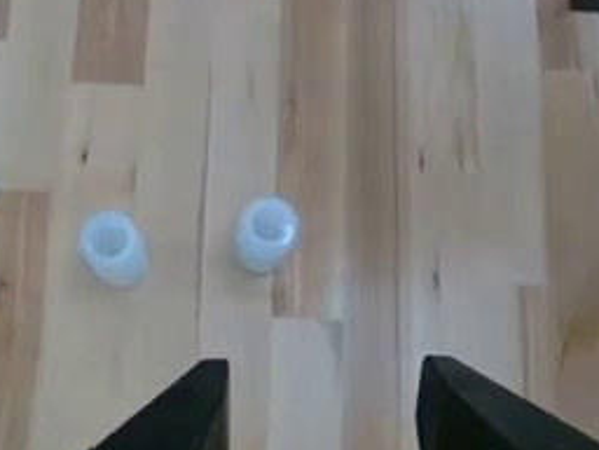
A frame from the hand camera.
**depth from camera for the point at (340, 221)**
0.487 m

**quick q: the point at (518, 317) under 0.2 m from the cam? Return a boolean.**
false

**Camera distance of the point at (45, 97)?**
0.484 m

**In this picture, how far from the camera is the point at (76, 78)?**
0.489 m

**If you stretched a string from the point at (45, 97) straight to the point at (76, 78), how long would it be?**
0.023 m

